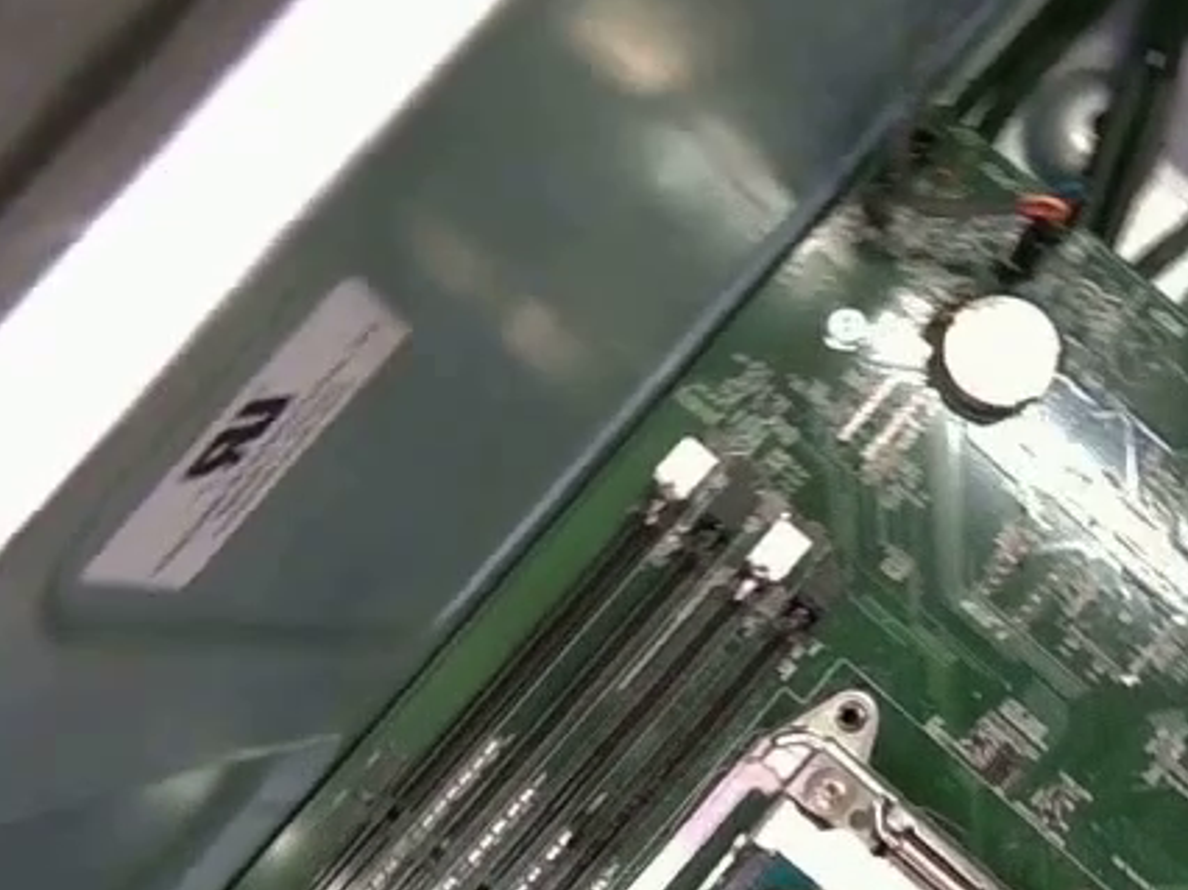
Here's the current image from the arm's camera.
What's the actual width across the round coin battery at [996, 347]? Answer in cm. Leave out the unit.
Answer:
2.3
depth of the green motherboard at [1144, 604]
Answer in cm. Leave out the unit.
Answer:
20.0
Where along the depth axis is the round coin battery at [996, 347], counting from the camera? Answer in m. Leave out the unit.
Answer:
0.195
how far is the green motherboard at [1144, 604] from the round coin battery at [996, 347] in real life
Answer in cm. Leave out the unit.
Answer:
5.3
